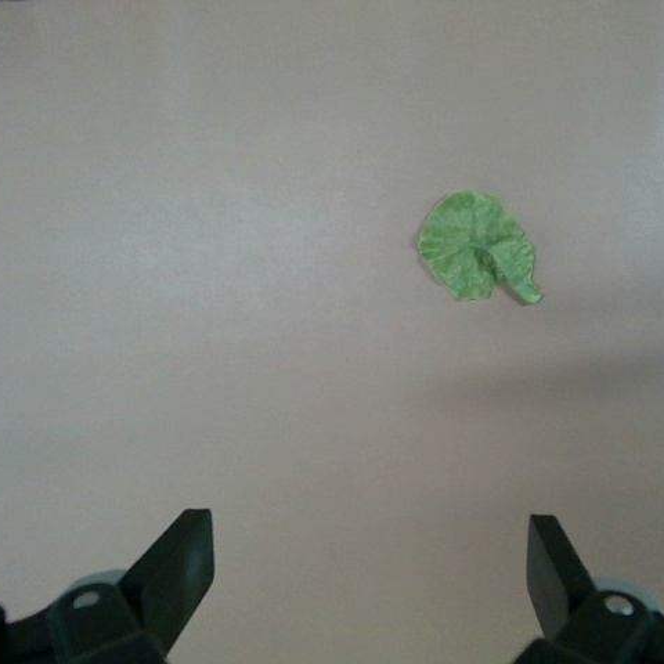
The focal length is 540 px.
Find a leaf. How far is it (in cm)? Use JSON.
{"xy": [476, 249], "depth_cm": 58.3}
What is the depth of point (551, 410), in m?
0.609
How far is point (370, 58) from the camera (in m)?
0.566
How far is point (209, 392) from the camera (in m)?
0.611
